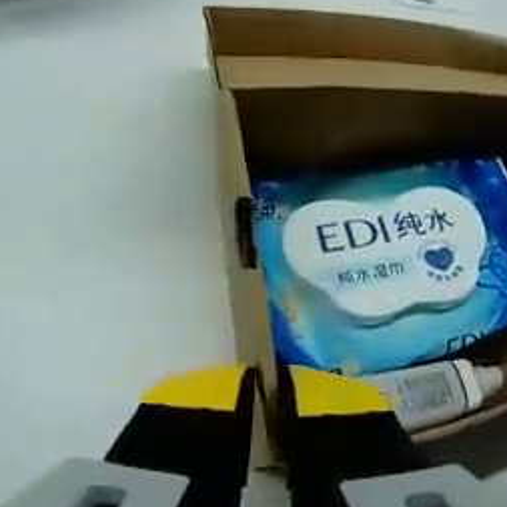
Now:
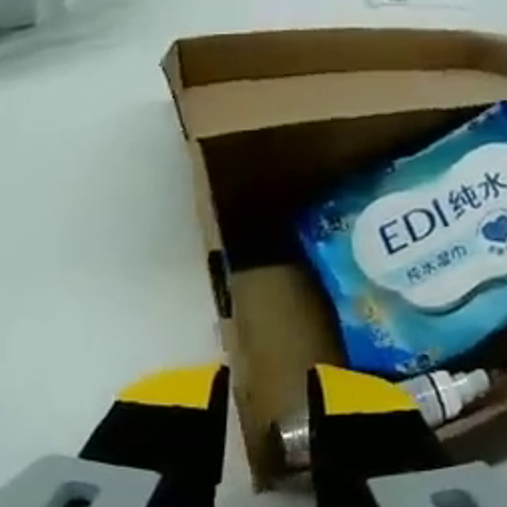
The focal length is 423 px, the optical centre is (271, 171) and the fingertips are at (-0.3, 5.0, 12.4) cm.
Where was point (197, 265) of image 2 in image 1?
[211, 228]
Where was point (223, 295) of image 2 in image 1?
[247, 246]
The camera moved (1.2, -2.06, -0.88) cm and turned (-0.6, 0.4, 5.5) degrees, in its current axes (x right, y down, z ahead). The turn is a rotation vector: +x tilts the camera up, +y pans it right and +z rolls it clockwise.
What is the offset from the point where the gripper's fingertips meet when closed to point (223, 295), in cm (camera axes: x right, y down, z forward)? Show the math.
Same point in image 1: (247, 246)
Lens distortion: small
With the camera's turn undone = (247, 246) rotated by (0.6, -0.4, -5.5) degrees = (251, 244)
Shift in y = 244 − 295 = -51 px
Pixels from centre = 244 − 171 = 73 px
Depth = (focal length × move down − pixels from centre × move ahead) / shift = (423 × (-2.06) − 73 × (-0.88)) / (-51) = (-871.38 − (-64.24)) / (-51) = -807.14 / (-51) = 15.8 cm
Right of the camera ≈ -1.8 cm
Down from the camera ≈ 4.8 cm
From the fingertips = (right, down, depth) − fingertips = (-1.8, 4.8, 15.8) − (-0.3, 5.0, 12.4) = (-1.5, -0.2, 3.4) cm
Between the fingers? no
